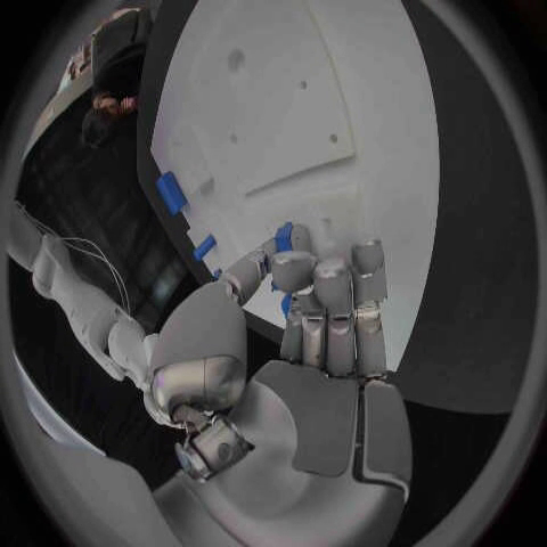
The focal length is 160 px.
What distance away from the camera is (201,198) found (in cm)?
20.6

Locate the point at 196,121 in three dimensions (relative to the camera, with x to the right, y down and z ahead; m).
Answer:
(-0.087, -0.134, 0.122)

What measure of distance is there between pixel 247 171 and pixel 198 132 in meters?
0.082

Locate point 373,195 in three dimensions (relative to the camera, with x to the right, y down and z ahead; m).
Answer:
(0.064, -0.041, 0.083)

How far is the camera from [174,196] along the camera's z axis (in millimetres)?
216

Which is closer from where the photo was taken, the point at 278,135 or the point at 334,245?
the point at 278,135

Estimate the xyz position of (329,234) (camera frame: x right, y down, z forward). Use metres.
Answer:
(0.042, -0.025, 0.113)

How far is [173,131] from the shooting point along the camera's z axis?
5.31 inches

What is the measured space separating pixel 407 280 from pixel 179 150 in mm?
266

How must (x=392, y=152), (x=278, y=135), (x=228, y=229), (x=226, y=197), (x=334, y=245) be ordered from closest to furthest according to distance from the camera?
(x=392, y=152) < (x=278, y=135) < (x=334, y=245) < (x=226, y=197) < (x=228, y=229)

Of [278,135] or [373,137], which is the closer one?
[373,137]

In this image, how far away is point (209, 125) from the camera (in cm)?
11.8

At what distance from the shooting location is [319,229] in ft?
0.378

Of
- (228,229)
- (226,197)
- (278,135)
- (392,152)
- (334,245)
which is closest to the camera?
(392,152)

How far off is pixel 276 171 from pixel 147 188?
547 millimetres

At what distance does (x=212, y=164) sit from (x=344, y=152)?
0.144 metres

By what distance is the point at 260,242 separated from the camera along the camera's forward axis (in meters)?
0.177

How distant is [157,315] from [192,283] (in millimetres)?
379

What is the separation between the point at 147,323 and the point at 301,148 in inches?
56.41

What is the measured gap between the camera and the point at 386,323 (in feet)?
0.438

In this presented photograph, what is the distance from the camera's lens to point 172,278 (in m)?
1.053

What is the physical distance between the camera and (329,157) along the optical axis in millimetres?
80

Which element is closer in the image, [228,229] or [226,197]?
[226,197]
